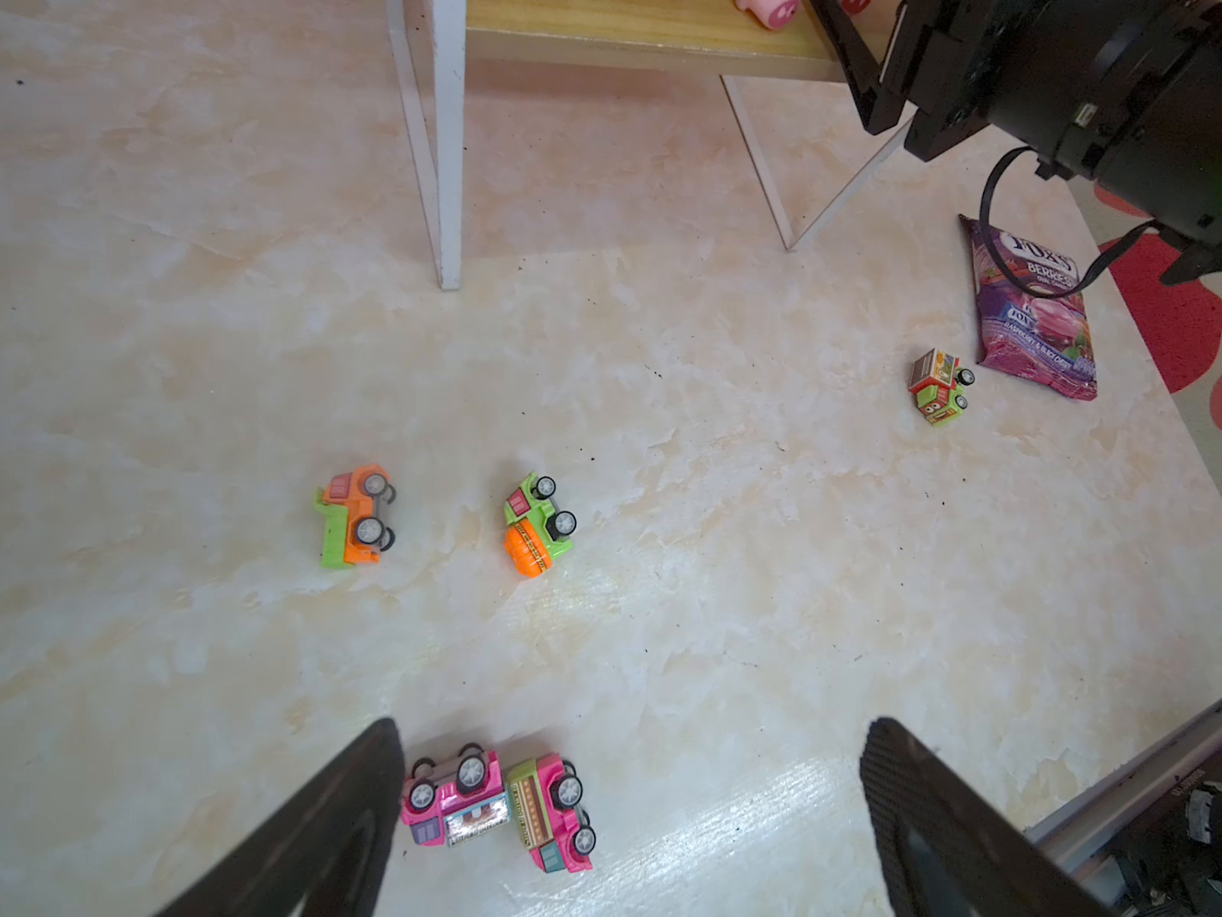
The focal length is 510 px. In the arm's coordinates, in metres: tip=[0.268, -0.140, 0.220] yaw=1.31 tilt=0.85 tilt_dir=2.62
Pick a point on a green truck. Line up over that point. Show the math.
Green truck: pixel (538, 524)
Where the gripper would land: (525, 679)
Gap right in the picture ≈ 0.000 m
Gap up in the picture ≈ 0.077 m
Picture right, in the arm's axes = (cos(yaw), sin(yaw)) = (cos(1.31), sin(1.31)) = (0.258, 0.966)
Picture up, in the arm's axes = (-sin(yaw), cos(yaw)) = (-0.966, 0.258)
Move = gap right · picture right + gap up · picture up = 0.000 · (0.258, 0.966) + 0.077 · (-0.966, 0.258) = (-0.074, 0.020) m
Target = tip + move = (0.268, -0.140) + (-0.074, 0.020) = (0.194, -0.120) m
Distance to move = √((-0.074)² + 0.020²) = 0.077 m
Already lined up (within 0.02 m)? 0.077 ≥ 0.02, so no
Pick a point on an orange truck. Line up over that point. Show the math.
Orange truck: pixel (354, 516)
Where the gripper would land: (525, 679)
Gap right in the picture ≈ -0.092 m
Gap up in the picture ≈ 0.074 m
Picture right, in the arm's axes = (cos(yaw), sin(yaw)) = (cos(1.31), sin(1.31)) = (0.258, 0.966)
Picture up, in the arm's axes = (-sin(yaw), cos(yaw)) = (-0.966, 0.258)
Move = gap right · picture right + gap up · picture up = -0.092 · (0.258, 0.966) + 0.074 · (-0.966, 0.258) = (-0.095, -0.070) m
Target = tip + move = (0.268, -0.140) + (-0.095, -0.070) = (0.173, -0.210) m
Distance to move = √((-0.095)² + (-0.070)²) = 0.118 m
Already lined up (within 0.02 m)? 0.118 ≥ 0.02, so no
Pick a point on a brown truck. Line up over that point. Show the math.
Brown truck: pixel (940, 388)
Where the gripper would land: (525, 679)
Gap right in the picture ≈ 0.317 m
Gap up in the picture ≈ 0.198 m
Picture right, in the arm's axes = (cos(yaw), sin(yaw)) = (cos(1.31), sin(1.31)) = (0.258, 0.966)
Picture up, in the arm's axes = (-sin(yaw), cos(yaw)) = (-0.966, 0.258)
Move = gap right · picture right + gap up · picture up = 0.317 · (0.258, 0.966) + 0.198 · (-0.966, 0.258) = (-0.109, 0.357) m
Target = tip + move = (0.268, -0.140) + (-0.109, 0.357) = (0.159, 0.217) m
Distance to move = √((-0.109)² + 0.357²) = 0.373 m
Already lined up (within 0.02 m)? 0.373 ≥ 0.02, so no
